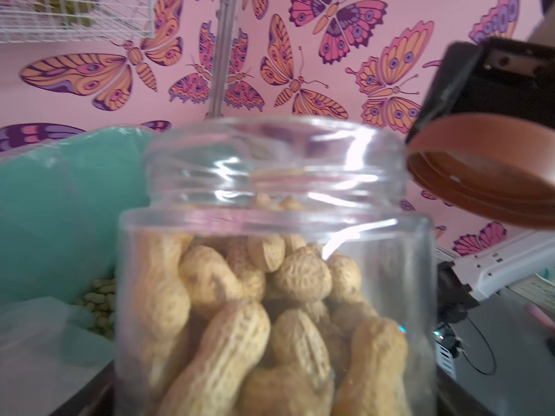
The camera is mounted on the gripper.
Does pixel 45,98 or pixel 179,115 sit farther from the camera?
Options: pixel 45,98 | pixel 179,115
pixel 179,115
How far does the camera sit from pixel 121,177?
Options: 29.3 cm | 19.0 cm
29.3 cm
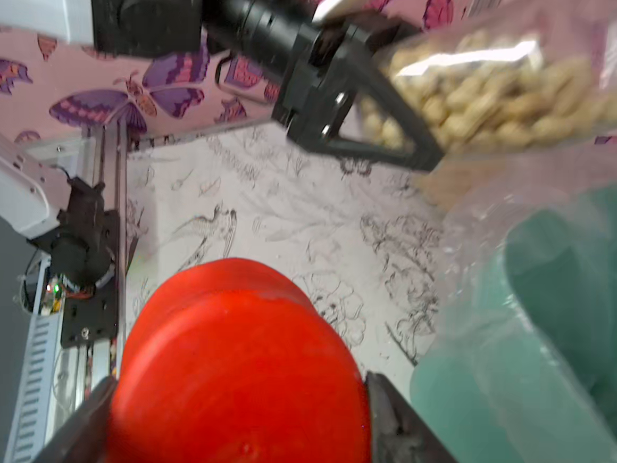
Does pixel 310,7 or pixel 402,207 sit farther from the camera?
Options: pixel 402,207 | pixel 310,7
pixel 402,207
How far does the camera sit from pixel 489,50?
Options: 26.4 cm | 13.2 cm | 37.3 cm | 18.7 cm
18.7 cm
